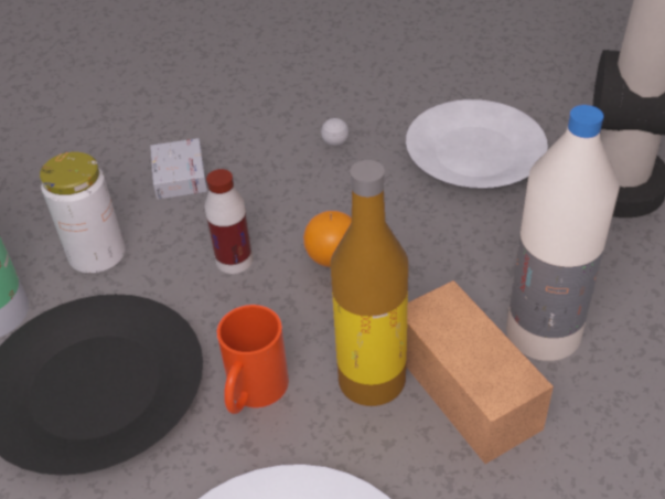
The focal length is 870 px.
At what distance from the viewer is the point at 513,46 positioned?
143.8 centimetres

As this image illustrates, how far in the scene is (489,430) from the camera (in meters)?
0.846

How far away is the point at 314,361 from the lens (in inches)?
39.15

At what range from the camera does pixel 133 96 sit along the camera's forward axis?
137.7cm

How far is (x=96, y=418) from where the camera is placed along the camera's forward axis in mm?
950

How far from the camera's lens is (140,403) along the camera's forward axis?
96.1 cm

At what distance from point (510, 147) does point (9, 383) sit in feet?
2.386

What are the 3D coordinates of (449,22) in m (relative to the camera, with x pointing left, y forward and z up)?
(-0.203, 1.499, 0.392)

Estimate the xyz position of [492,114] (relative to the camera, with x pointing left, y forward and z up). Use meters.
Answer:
(-0.238, 1.286, 0.201)

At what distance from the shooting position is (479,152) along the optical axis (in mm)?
1239

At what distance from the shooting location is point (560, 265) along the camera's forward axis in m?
0.869

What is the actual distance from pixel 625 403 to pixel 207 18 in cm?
98.9

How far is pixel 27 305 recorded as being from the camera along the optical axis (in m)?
1.069

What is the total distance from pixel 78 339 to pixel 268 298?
0.223 metres

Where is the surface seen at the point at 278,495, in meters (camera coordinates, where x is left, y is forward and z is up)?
(0.053, 0.862, -0.242)

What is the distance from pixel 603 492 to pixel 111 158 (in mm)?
809
